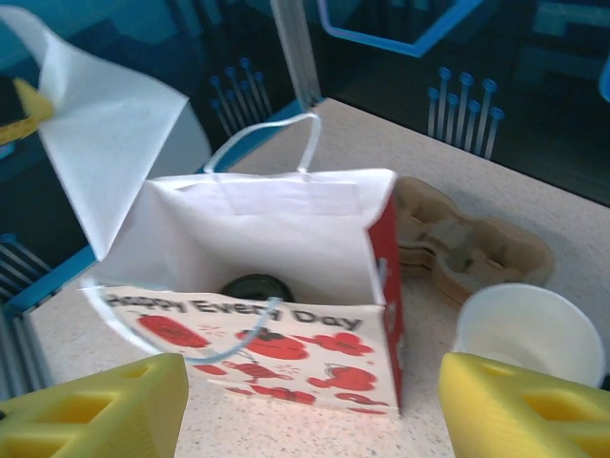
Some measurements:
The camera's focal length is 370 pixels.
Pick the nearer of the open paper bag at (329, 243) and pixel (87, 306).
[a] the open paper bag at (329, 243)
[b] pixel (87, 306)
a
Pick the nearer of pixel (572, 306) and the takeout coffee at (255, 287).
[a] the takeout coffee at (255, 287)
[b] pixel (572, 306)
b
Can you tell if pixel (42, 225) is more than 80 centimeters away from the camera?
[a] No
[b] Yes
a
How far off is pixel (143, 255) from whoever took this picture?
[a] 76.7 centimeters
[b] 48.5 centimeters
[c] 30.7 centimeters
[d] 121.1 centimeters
c
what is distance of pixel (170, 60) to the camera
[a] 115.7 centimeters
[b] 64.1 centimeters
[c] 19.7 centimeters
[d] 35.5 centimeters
b
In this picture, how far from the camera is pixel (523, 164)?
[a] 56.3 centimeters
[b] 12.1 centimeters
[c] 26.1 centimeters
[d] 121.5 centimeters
a
